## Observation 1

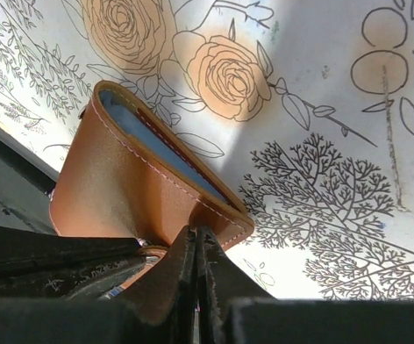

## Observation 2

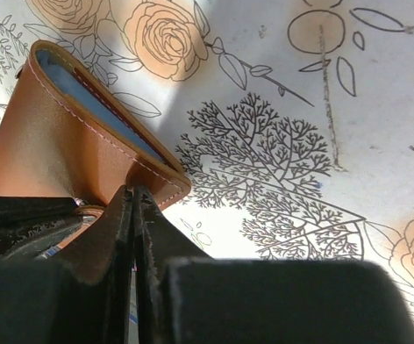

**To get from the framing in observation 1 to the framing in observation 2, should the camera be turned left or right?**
Right.

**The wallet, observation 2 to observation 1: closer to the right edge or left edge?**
Right edge.

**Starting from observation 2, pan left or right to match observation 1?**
Left.

